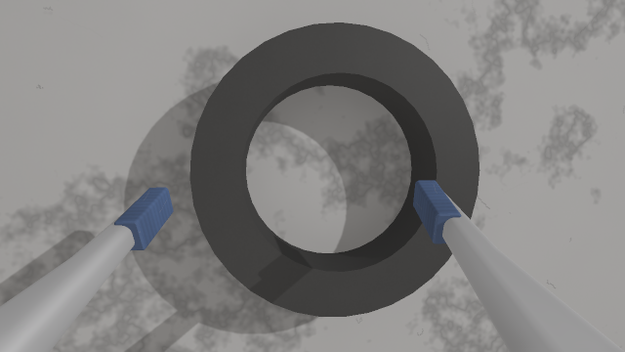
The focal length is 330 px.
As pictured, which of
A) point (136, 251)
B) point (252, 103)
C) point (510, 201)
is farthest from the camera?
point (510, 201)

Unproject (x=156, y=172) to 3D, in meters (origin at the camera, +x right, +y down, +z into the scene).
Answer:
(-0.066, -0.001, 0.142)

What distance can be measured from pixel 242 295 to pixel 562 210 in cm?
16.2

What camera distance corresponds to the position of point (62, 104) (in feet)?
0.44

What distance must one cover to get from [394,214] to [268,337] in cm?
8.1

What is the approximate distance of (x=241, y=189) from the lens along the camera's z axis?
12.3 cm

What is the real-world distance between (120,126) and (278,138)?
66 millimetres

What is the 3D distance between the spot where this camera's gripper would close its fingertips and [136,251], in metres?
0.08

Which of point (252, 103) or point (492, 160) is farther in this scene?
point (492, 160)

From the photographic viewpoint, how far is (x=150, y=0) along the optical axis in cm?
13.7

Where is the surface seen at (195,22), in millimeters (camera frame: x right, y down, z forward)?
(-49, -64, 140)

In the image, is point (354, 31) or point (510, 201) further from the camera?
point (510, 201)

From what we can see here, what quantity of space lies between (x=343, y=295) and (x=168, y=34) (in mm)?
128

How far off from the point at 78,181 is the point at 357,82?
12.2cm

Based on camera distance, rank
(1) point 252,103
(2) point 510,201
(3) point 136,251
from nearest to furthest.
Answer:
(1) point 252,103, (3) point 136,251, (2) point 510,201

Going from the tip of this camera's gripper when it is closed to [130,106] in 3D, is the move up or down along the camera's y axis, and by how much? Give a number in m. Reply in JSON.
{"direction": "up", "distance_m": 0.036}

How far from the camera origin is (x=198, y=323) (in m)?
0.15

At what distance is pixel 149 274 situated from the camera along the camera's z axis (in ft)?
0.47

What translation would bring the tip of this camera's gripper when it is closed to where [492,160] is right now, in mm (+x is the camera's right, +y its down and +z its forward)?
(94, -14, 45)

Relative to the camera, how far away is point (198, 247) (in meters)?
0.15

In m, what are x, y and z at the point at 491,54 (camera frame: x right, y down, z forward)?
(0.084, -0.057, 0.157)

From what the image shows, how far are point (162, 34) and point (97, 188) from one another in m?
0.07

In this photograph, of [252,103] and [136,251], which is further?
[136,251]

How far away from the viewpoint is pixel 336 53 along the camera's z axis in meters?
0.12

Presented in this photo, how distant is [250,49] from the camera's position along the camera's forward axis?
14.3 cm

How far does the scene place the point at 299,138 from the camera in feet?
0.49

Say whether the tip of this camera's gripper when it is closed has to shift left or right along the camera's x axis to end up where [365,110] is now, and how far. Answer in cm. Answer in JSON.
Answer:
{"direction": "right", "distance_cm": 3.1}
